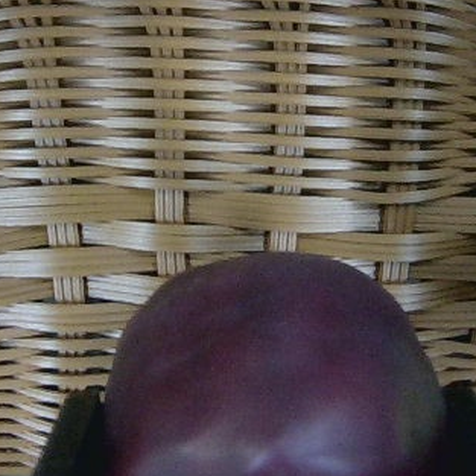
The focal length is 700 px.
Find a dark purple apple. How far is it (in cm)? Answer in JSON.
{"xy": [277, 402], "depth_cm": 12.3}
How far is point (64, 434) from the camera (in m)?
0.132
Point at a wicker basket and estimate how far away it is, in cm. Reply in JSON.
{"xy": [61, 55], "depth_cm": 19.1}
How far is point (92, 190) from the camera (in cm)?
20.0
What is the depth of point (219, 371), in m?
0.128
